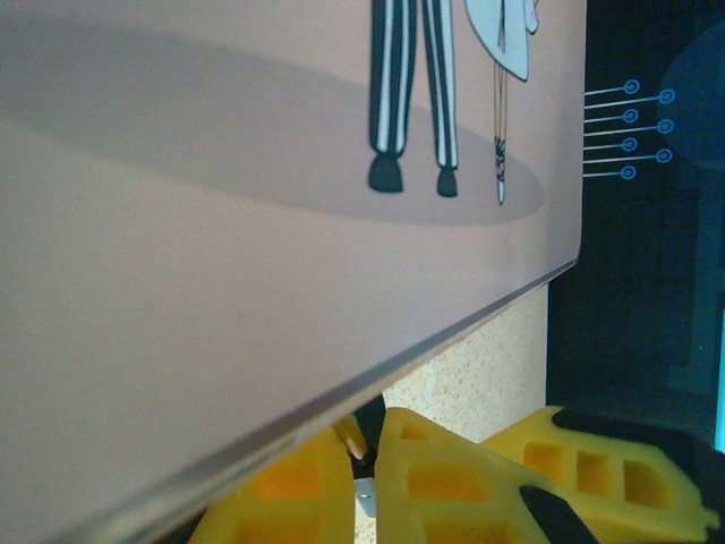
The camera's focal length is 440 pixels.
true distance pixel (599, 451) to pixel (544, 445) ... 1.4cm.
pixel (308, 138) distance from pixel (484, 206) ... 6.9cm.
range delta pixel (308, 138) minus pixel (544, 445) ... -4.8cm.
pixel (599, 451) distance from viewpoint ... 11.2cm.
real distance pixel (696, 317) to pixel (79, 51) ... 69.9cm.
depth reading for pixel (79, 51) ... 4.2cm.
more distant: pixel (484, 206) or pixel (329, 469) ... Pixel (484, 206).
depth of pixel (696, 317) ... 56.3cm.
